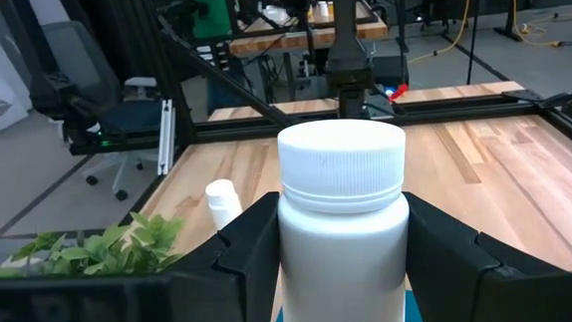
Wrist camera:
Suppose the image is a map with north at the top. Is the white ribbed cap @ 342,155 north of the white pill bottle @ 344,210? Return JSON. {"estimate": "yes"}
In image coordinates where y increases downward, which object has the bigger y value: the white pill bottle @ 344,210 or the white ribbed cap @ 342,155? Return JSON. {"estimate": "the white pill bottle"}
